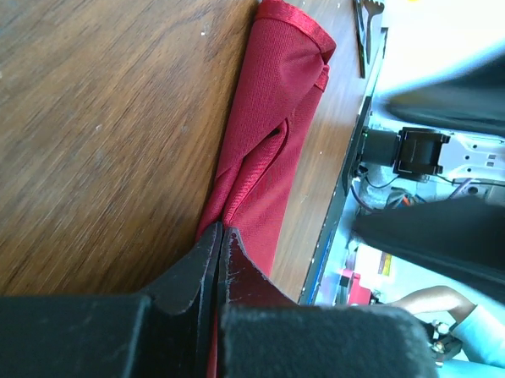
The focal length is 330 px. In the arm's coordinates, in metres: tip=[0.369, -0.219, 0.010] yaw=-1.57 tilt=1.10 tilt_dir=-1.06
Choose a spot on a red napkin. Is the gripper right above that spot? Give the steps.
Red napkin: pixel (283, 75)
Spot straight below the gripper: (208, 228)
Gap right in the image ≈ 0.037 m
Gap up in the image ≈ 0.065 m
Image right, in the arm's axes = (cos(yaw), sin(yaw)) = (cos(-1.57), sin(-1.57)) = (0.001, -1.000)
Image up, in the arm's axes = (-sin(yaw), cos(yaw)) = (1.000, 0.001)
Move = gap right × image right + gap up × image up = 0.037 × (0.001, -1.000) + 0.065 × (1.000, 0.001) = (0.065, -0.037) m
New position = tip + move = (0.369, -0.219) + (0.065, -0.037) = (0.434, -0.256) m
Distance to move = √(0.065² + (-0.037)²) = 0.075 m
Lined up (within 0.02 m)? 0.075 ≥ 0.02, so no
